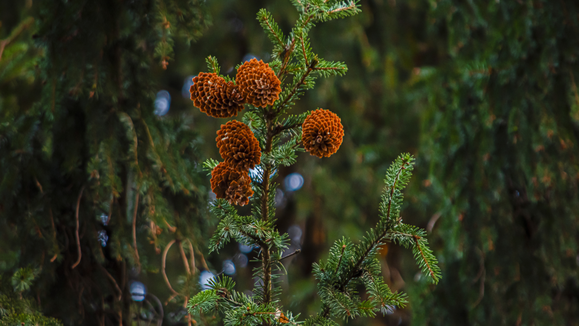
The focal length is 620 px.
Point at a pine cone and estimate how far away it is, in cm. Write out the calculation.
Pixel: (216, 96)
Edge pixels: (193, 83), (241, 109)
Apparent size = √((241 − 193)² + (109 − 83)²) = 55 px
Actual size ≈ 6.5 cm
Distance = focal length × actual size / apparent size = 620 × 6.5 / 55 = 73.3 cm
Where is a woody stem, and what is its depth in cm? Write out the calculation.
Pixel: (266, 211)
Edge pixels: (264, 325), (268, 111)
Apparent size = √((268 − 264)² + (325 − 111)²) = 214 px
Actual size ≈ 25.7 cm
Distance = focal length × actual size / apparent size = 620 × 25.7 / 214 = 74.5 cm
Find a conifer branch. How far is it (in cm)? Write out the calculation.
Pixel: (424, 257)
Edge pixels: (414, 235), (434, 279)
Apparent size = √((434 − 414)² + (279 − 235)²) = 48 px
Actual size ≈ 5.6 cm
Distance = focal length × actual size / apparent size = 620 × 5.6 / 48 = 72.3 cm
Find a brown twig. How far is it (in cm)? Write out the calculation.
Pixel: (77, 229)
Edge pixels: (76, 266), (83, 185)
Apparent size = √((83 − 76)² + (266 − 185)²) = 81 px
Actual size ≈ 13.1 cm
Distance = focal length × actual size / apparent size = 620 × 13.1 / 81 = 100.3 cm
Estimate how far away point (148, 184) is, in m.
1.044
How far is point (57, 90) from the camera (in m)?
1.023
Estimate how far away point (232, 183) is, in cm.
72.1
